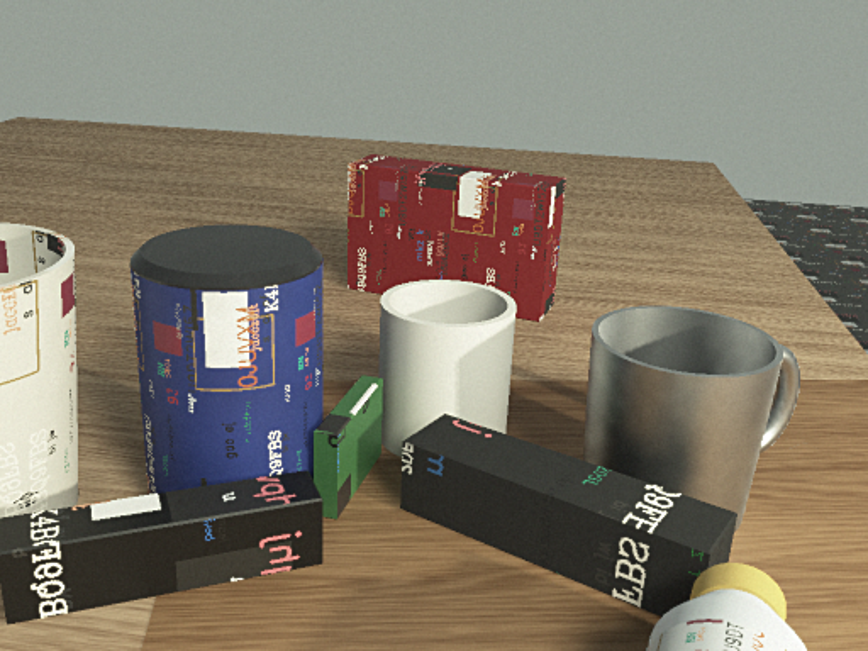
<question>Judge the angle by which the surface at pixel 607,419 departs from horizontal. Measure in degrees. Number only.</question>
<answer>88</answer>
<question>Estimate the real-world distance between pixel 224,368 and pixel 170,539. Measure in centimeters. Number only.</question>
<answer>6</answer>
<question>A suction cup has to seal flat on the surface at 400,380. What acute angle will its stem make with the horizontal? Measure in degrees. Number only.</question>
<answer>0</answer>
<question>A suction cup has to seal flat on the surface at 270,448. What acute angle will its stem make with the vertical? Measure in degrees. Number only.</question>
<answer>90</answer>
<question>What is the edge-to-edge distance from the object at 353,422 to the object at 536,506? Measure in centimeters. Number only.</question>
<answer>2</answer>
